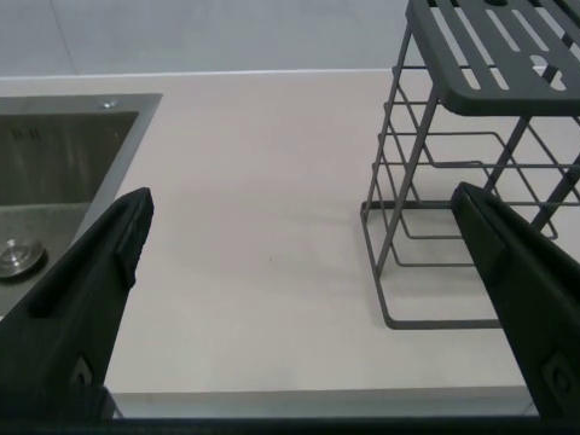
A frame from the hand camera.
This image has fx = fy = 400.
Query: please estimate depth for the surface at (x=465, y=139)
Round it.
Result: 53 centimetres
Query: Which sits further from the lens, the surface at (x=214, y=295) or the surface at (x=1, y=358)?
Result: the surface at (x=214, y=295)
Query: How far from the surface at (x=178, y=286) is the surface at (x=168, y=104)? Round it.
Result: 36 centimetres
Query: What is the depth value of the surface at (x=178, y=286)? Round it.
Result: 34 centimetres
